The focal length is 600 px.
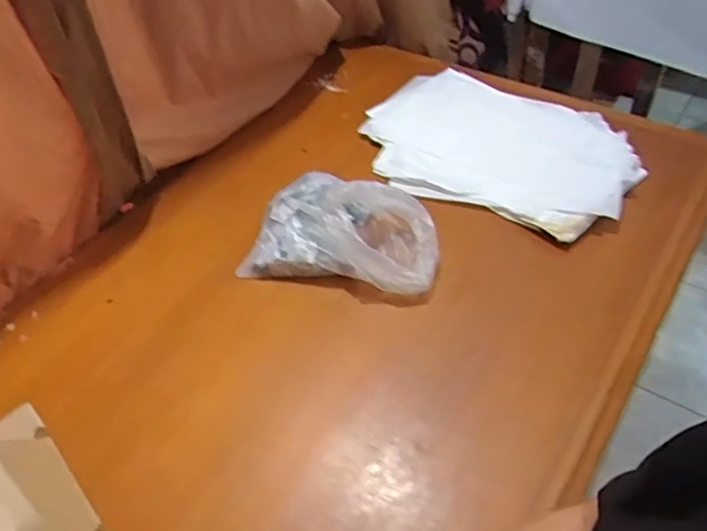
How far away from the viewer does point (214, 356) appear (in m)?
0.80

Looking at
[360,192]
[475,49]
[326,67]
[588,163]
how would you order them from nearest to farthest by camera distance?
1. [360,192]
2. [588,163]
3. [326,67]
4. [475,49]

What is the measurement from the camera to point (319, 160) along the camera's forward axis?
3.574 ft

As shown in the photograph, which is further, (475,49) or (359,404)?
(475,49)

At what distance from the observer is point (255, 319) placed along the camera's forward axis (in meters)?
0.83

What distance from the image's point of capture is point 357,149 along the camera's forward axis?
107.8cm

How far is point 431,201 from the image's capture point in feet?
3.12

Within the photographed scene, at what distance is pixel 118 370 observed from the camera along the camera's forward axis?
78.6 cm

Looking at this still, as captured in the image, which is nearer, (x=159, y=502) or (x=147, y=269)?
(x=159, y=502)

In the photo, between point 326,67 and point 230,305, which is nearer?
point 230,305

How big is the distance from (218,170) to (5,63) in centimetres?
39.3

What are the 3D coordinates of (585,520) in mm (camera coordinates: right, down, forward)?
(170, 187, 443)

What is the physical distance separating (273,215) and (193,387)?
0.27 m

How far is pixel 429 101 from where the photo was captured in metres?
1.11

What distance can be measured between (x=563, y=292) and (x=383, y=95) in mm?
575

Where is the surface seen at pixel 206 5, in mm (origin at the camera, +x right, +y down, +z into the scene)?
(-223, -394, 915)

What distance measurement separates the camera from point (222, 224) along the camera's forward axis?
3.212ft

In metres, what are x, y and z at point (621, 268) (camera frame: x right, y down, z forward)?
(0.373, 0.004, 0.841)

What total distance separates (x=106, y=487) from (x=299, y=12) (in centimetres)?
77.8

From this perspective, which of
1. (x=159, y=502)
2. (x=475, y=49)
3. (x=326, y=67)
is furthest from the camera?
(x=475, y=49)

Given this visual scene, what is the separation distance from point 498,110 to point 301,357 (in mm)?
588

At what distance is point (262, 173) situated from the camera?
1.05m

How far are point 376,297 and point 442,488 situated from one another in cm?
26.9
